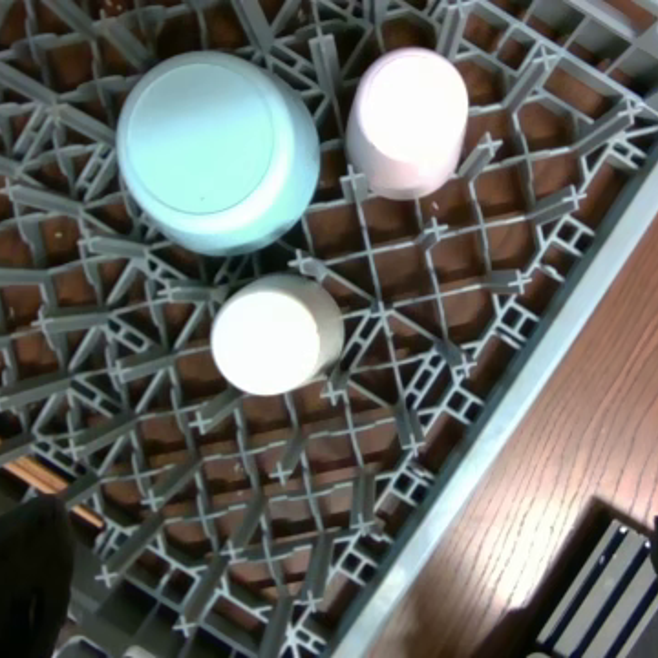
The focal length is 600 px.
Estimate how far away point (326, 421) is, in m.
0.414
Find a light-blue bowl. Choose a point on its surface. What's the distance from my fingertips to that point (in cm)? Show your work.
Where the fingertips would meet: at (353, 543), depth ≈ 9.5 cm
Light-blue bowl: at (216, 128), depth ≈ 31.8 cm
Ahead = object depth - fingertip depth = 31.8 - 9.5 = 22.3 cm
Right of the fingertips ≈ -7.4 cm
Down from the fingertips ≈ -14.1 cm
Straight-line distance = √(ahead² + right² + down²) = √(22.3² + (-7.4)² + (-14.1)²) = 27.4 cm
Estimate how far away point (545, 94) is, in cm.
39.1
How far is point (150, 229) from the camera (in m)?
0.409
